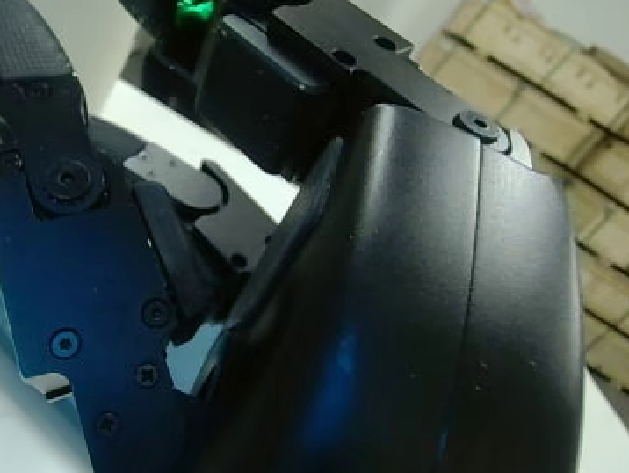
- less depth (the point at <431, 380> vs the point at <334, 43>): the point at <431, 380>
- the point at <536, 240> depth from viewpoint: 2.9 in
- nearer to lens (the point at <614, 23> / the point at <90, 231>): the point at <90, 231>
